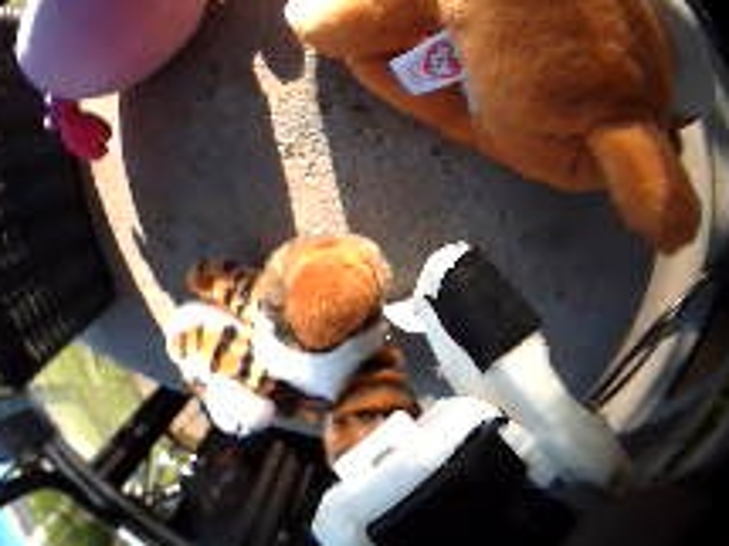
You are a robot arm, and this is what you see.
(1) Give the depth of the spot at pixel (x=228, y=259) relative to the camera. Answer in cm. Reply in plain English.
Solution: In camera coordinates, the spot at pixel (x=228, y=259) has a depth of 15 cm.
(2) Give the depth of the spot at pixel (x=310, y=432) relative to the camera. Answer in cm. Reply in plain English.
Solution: In camera coordinates, the spot at pixel (x=310, y=432) has a depth of 25 cm.
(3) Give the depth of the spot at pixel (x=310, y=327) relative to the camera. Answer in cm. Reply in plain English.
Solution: In camera coordinates, the spot at pixel (x=310, y=327) has a depth of 6 cm.
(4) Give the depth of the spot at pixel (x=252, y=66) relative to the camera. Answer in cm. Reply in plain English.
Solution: In camera coordinates, the spot at pixel (x=252, y=66) has a depth of 10 cm.
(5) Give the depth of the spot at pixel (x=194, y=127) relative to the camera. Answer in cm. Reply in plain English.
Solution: In camera coordinates, the spot at pixel (x=194, y=127) has a depth of 11 cm.
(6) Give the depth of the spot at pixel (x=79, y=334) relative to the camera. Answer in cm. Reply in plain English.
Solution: In camera coordinates, the spot at pixel (x=79, y=334) has a depth of 14 cm.
